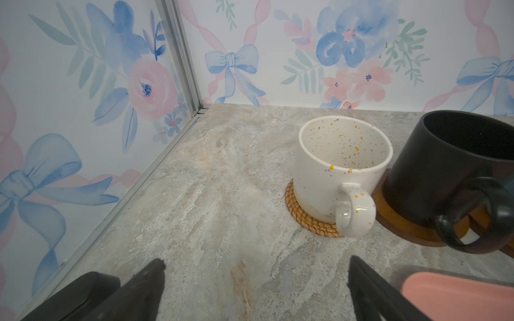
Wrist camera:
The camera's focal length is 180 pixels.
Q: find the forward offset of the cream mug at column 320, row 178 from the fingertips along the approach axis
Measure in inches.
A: About 3.4 in, forward only.
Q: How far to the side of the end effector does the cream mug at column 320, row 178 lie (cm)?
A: Just about 6.4 cm right.
